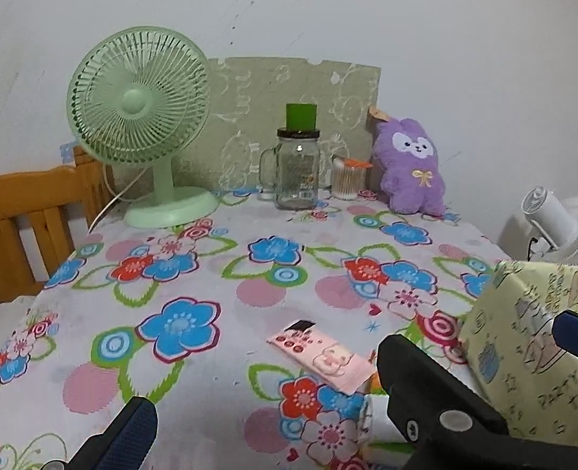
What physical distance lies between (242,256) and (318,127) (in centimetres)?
37.5

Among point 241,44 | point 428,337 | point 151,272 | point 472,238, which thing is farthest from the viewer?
point 241,44

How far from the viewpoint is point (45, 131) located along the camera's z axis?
0.563 m

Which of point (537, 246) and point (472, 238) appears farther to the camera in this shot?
point (537, 246)

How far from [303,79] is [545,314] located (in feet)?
1.976

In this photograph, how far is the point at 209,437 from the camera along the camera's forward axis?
188 millimetres

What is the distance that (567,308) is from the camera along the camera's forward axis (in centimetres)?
24.4

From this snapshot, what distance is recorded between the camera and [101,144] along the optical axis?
41.5 centimetres

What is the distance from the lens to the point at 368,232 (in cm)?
50.7

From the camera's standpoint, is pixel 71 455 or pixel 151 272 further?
pixel 151 272

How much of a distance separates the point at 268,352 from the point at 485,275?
32.8 cm

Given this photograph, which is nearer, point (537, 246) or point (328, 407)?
point (328, 407)

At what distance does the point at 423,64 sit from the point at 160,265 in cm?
66.3

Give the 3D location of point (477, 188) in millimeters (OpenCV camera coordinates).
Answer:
(483, -144, 760)

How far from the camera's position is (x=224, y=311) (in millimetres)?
317

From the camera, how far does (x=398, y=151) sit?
60.2 centimetres

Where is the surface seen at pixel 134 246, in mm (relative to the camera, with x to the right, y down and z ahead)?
(-230, 8, 455)

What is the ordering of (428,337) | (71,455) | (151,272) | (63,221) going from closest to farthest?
(71,455), (428,337), (151,272), (63,221)

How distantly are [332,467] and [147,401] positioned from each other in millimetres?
140

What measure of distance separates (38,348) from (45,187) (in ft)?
1.598

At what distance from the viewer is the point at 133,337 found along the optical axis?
0.273m

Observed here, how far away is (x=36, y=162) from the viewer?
22.90 inches

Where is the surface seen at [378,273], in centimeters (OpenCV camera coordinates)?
(11.0, 4.4, 39.4)
